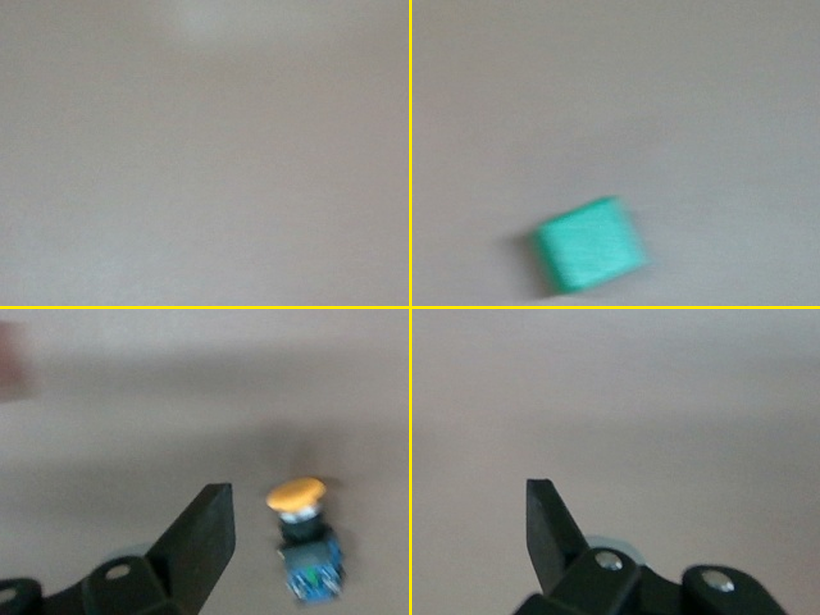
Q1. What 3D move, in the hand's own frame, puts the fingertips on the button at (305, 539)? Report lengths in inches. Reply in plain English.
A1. You'd move 2.5 inches to the left, 4.9 inches down and 6.9 inches forward.

